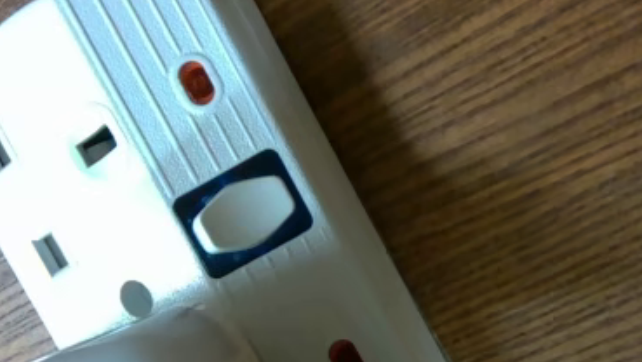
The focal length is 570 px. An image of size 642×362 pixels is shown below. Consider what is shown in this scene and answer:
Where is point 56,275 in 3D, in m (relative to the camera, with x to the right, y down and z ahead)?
(-0.050, 0.018, 0.112)

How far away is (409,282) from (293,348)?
2.8 centimetres

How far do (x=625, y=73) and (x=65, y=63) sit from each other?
0.308 feet

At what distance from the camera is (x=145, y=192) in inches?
3.95

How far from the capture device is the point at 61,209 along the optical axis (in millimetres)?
109

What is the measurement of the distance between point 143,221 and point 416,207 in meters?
0.049

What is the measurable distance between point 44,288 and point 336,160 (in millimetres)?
62

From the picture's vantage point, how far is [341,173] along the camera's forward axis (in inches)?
4.27

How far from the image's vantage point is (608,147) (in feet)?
0.301

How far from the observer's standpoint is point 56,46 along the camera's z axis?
0.103 metres

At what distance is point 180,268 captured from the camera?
0.328ft

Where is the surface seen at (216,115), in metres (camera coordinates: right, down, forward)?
(-0.017, -0.011, 0.098)

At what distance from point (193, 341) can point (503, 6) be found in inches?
2.89

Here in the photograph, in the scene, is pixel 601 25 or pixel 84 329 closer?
pixel 601 25

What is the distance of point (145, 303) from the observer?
10.5cm

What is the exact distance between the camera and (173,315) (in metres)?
0.092

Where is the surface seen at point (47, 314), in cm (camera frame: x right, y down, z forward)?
(-5.4, 2.7, 11.5)

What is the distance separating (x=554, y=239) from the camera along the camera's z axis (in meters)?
0.097

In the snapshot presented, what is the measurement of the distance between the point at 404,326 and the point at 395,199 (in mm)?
24
